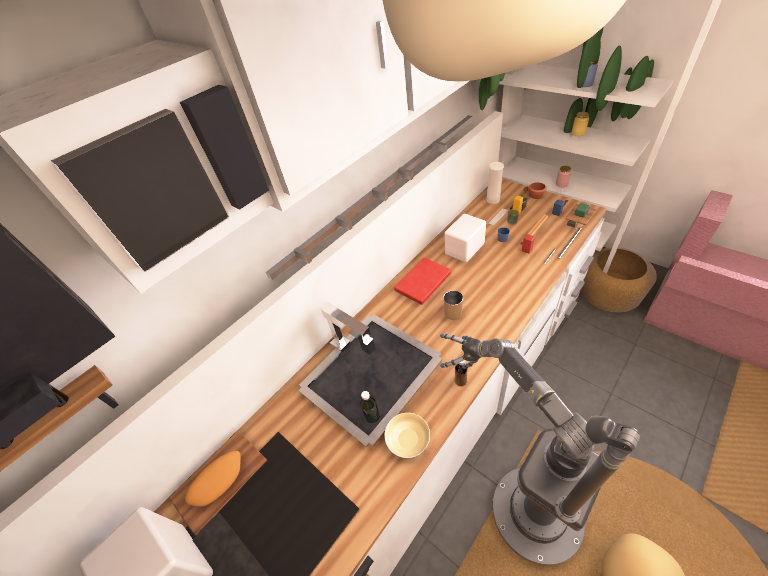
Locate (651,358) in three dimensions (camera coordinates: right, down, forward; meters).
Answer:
(1.882, 0.496, 2.716)

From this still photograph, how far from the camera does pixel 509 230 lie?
2369 millimetres

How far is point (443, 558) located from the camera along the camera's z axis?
82.43 inches

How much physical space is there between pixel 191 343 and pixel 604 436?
5.289 ft

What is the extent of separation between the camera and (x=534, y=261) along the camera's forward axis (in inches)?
88.87

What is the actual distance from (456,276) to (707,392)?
1855 mm

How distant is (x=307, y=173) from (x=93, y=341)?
790 mm

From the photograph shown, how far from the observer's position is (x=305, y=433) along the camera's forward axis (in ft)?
5.67

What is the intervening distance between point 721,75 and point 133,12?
3004 millimetres

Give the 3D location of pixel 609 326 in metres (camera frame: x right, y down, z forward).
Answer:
(1.713, 0.293, 2.933)

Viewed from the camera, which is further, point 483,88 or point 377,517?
point 483,88

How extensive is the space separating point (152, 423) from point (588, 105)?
3.19 meters

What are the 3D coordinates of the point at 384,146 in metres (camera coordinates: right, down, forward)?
(0.003, -0.804, 2.192)

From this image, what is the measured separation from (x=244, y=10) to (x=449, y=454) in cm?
193.2

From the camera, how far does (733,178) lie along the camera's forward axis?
2.57 metres

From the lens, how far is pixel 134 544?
1238mm

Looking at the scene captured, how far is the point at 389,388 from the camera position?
1.81 meters

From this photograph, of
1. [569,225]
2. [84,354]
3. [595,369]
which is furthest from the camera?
[595,369]

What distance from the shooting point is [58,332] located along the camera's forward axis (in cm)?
95.4

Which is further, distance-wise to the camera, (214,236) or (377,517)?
(377,517)

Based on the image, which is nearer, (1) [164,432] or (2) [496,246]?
(1) [164,432]

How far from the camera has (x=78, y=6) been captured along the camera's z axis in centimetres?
102.0

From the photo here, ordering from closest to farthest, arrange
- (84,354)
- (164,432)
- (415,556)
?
1. (84,354)
2. (164,432)
3. (415,556)
